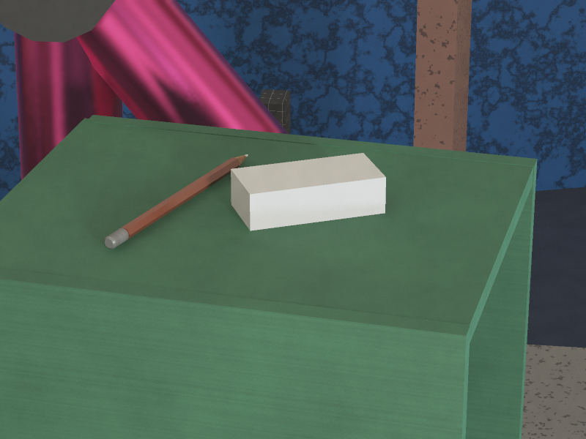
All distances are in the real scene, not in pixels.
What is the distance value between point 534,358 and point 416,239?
1.073 m

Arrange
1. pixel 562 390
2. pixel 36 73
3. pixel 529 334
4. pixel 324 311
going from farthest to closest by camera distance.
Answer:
1. pixel 529 334
2. pixel 562 390
3. pixel 36 73
4. pixel 324 311

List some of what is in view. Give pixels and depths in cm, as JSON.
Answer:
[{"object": "block", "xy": [308, 191], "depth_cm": 104.8}]

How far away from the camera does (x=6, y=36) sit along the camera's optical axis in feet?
14.388

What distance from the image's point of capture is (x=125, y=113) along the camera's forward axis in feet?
14.824

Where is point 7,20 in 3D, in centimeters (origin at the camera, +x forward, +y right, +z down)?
(128.9, -19.1, -13.4)

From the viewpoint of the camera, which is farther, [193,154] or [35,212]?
[193,154]

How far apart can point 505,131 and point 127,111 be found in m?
0.939

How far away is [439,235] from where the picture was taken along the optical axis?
1041 millimetres

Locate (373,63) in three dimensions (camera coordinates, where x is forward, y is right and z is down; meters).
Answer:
(4.591, 0.192, -0.374)

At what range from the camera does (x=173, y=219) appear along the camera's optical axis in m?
1.061

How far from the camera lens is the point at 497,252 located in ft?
3.351

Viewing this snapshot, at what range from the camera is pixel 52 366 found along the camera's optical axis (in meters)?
1.005

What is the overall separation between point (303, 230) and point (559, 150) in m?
3.800

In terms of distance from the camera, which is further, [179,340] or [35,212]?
[35,212]

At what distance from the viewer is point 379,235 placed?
104.1 centimetres

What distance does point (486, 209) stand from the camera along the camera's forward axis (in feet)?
3.521

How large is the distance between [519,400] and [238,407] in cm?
27.0
